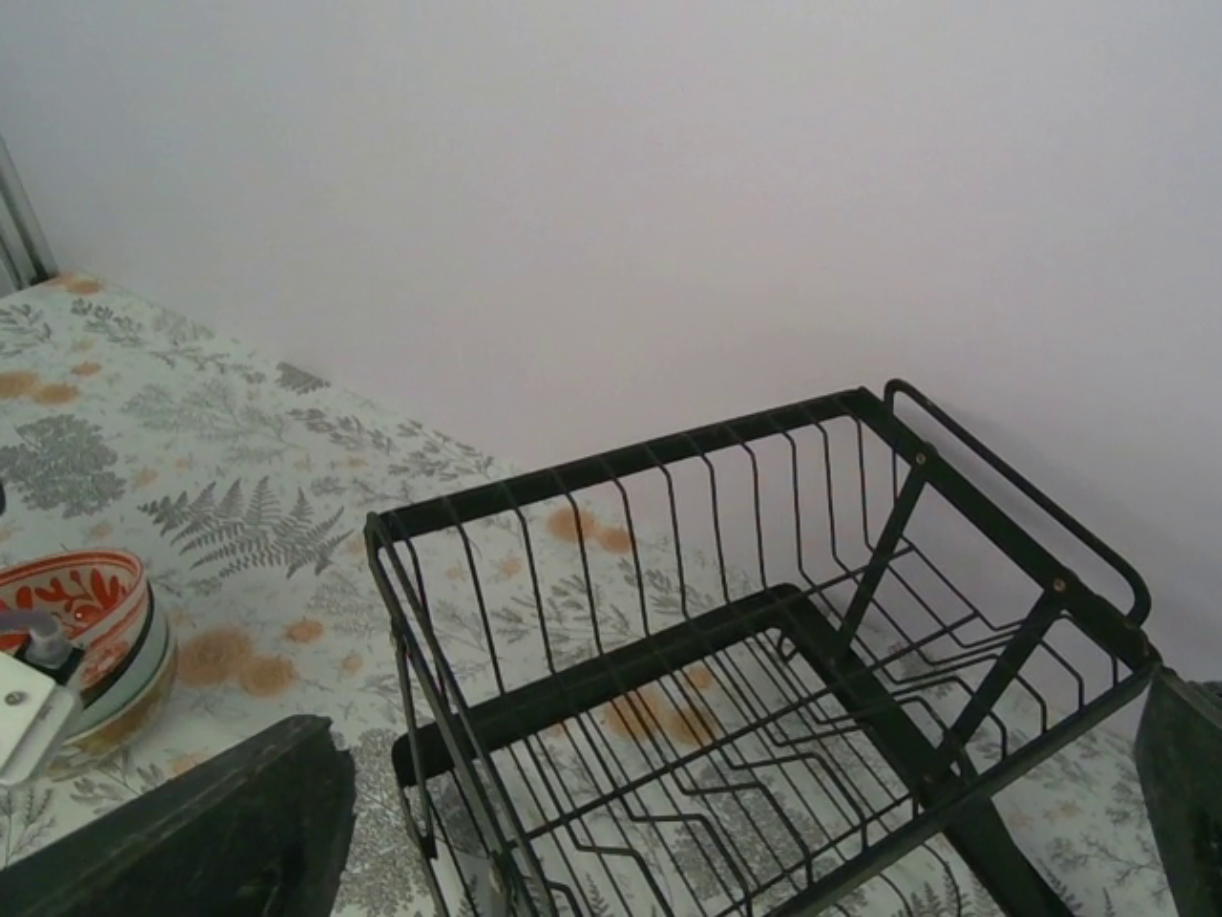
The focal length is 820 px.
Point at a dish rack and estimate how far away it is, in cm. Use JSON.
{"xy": [758, 644], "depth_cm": 60.4}
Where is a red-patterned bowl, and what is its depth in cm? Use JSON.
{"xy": [83, 583], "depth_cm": 46.2}
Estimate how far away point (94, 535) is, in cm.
58.8
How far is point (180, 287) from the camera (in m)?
0.768
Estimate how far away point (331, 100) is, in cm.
57.2
